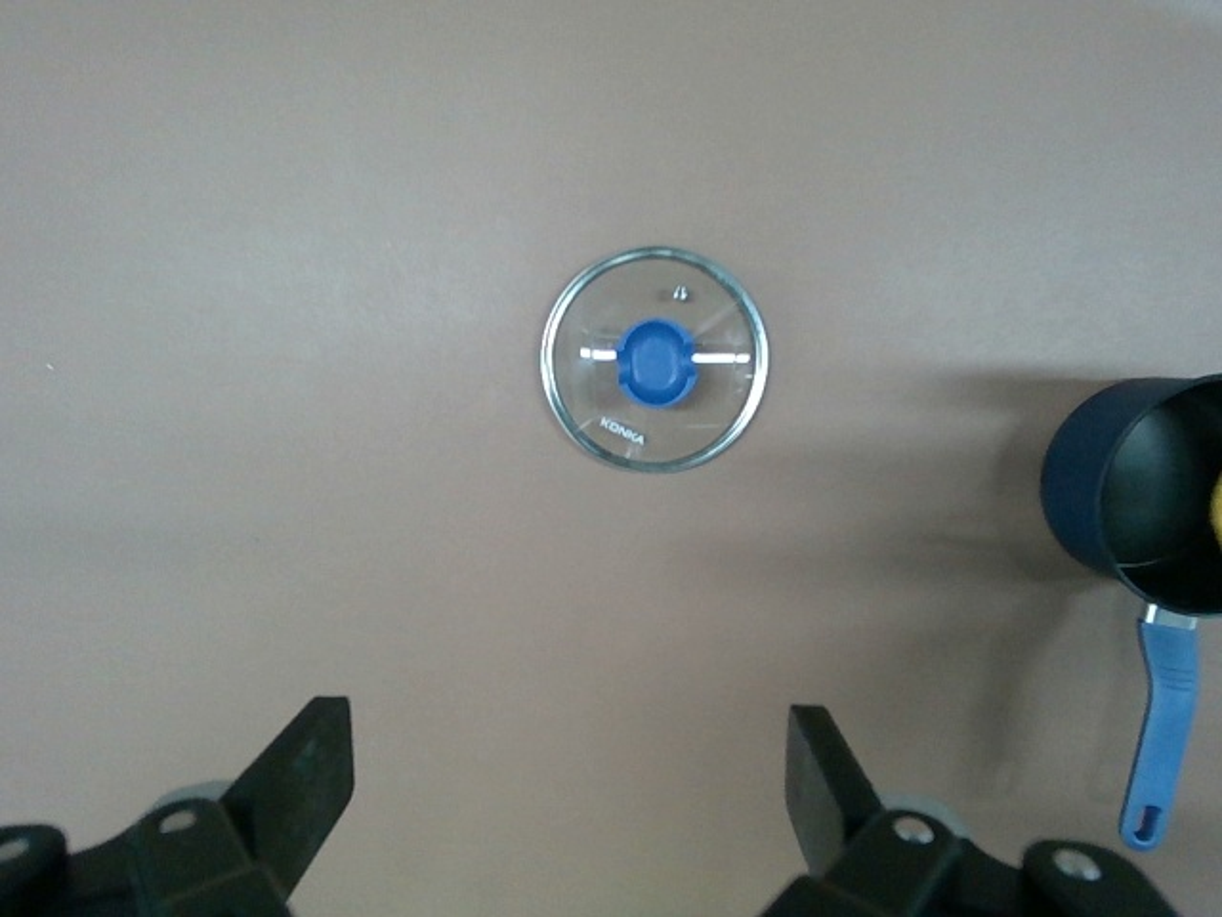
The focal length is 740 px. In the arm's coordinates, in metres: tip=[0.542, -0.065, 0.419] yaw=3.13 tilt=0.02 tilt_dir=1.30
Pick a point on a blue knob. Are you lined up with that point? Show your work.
Blue knob: pixel (655, 348)
Going straight down, the gripper lands at: (607, 487)
Offset right in the picture ~ 0.037 m
Offset up in the picture ~ 0.105 m
Picture right, in the arm's axes = (cos(yaw), sin(yaw)) = (cos(3.13), sin(3.13)) = (-1.000, 0.012)
Picture up, in the arm's axes = (-sin(yaw), cos(yaw)) = (-0.012, -1.000)
Move = offset right * picture right + offset up * picture up = 0.037 * (-1.000, 0.012) + 0.105 * (-0.012, -1.000) = (-0.038, -0.105) m
New position = tip + move = (0.542, -0.065) + (-0.038, -0.105) = (0.504, -0.170) m
Length of the move = sqrt((-0.038)**2 + (-0.105)**2) = 0.112 m
Lined up (within 0.02 m)? 0.112 >= 0.02, so no
